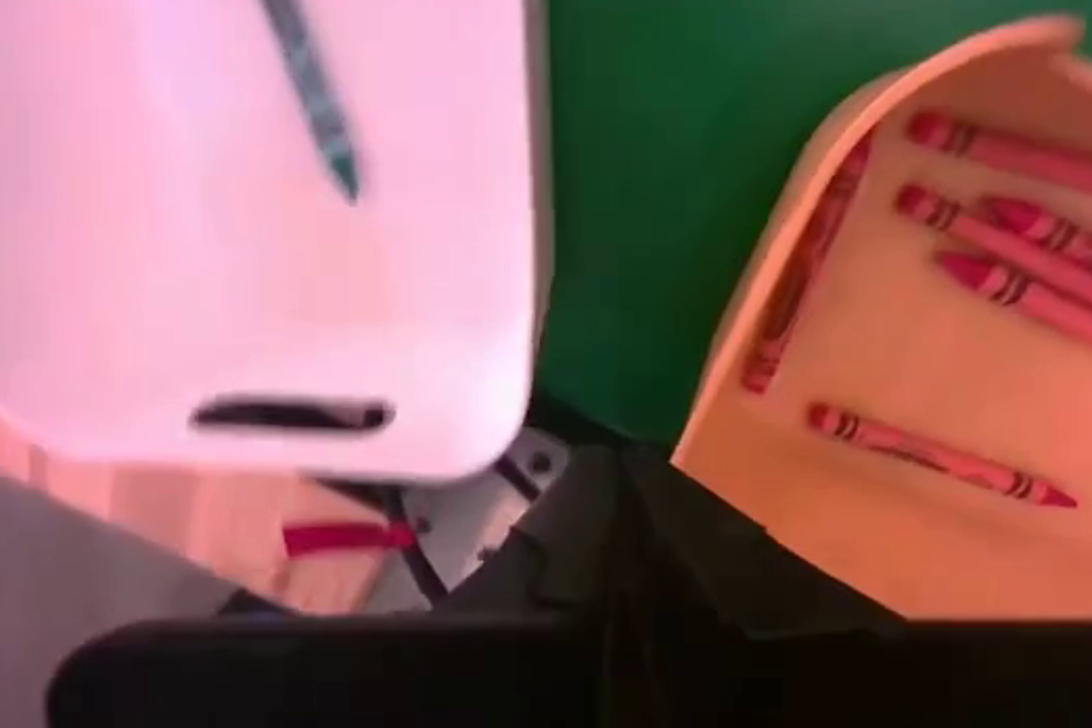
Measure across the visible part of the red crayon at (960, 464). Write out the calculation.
Actual size ≈ 9.5 cm
Endpoints: (807, 413), (1077, 504)
Apparent size = √((1077 − 807)² + (504 − 413)²) = 285 px
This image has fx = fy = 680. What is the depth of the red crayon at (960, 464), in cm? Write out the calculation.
Depth = focal length × actual size ÷ apparent size = 680 × 9.5 ÷ 285 = 22.7 cm
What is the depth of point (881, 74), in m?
0.181
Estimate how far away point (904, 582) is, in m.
0.216
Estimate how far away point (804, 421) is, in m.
0.229
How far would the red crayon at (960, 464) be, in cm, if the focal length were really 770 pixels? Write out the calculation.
Depth = focal length × actual size ÷ apparent size = 770 × 9.5 ÷ 285 = 25.7 cm
